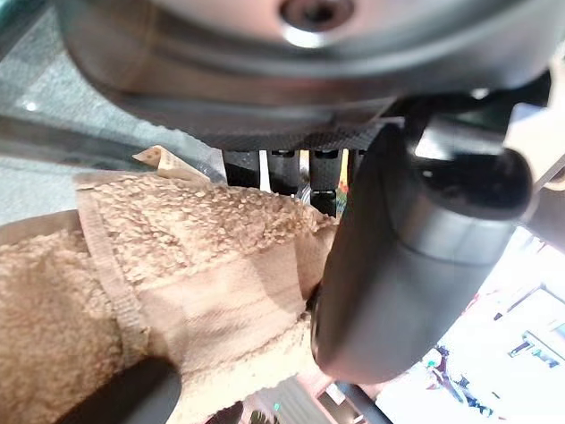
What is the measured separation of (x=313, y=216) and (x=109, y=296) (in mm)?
80

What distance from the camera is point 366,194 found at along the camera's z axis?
6.0cm

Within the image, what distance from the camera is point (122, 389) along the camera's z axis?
9.1 cm

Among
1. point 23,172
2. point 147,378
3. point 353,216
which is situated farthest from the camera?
point 23,172

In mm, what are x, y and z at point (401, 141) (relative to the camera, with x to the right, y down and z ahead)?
(23, -14, 52)

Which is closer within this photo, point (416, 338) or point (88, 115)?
point (416, 338)

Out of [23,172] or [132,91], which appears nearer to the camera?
[132,91]

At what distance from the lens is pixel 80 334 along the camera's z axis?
93 mm

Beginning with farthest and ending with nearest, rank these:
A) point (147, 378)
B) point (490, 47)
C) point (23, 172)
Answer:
1. point (23, 172)
2. point (147, 378)
3. point (490, 47)

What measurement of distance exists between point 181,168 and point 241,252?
0.161 ft

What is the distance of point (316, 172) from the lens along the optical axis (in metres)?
0.125

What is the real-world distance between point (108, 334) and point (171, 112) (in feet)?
0.266

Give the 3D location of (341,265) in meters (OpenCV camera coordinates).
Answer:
(0.016, 0.015, 0.072)

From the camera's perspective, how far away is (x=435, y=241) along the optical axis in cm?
5.0

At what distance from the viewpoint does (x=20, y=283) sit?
9.5cm

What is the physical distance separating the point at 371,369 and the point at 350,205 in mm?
55

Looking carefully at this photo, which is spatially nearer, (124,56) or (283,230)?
(124,56)

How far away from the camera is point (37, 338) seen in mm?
88

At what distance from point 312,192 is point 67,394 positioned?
124mm

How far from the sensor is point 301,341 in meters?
0.092

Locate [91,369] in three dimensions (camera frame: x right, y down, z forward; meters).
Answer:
(-0.064, 0.053, 0.091)

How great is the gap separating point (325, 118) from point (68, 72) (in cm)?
56.8

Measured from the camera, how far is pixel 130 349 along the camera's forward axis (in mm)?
95
